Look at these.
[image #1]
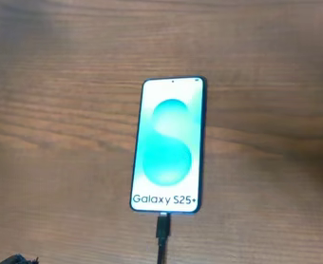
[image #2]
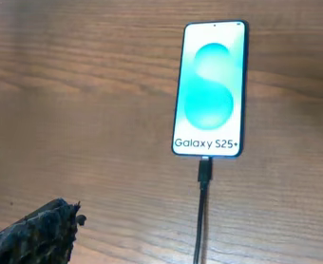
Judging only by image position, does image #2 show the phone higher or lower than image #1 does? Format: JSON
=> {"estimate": "higher"}
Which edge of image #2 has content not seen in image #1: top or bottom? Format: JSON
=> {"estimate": "bottom"}
